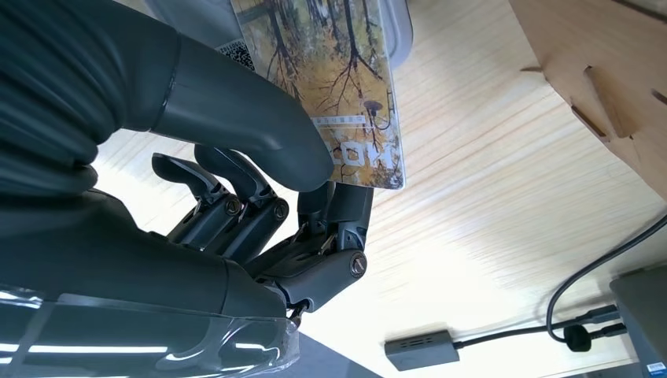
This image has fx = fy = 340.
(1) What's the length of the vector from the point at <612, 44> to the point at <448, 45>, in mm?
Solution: about 90 mm
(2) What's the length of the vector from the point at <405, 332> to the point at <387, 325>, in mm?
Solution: about 26 mm
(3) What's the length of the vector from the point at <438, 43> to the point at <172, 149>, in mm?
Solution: about 167 mm
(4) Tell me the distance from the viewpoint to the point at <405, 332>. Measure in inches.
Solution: about 14.3 in
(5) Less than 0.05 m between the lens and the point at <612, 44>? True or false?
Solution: false
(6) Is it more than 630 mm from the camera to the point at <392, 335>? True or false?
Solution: false
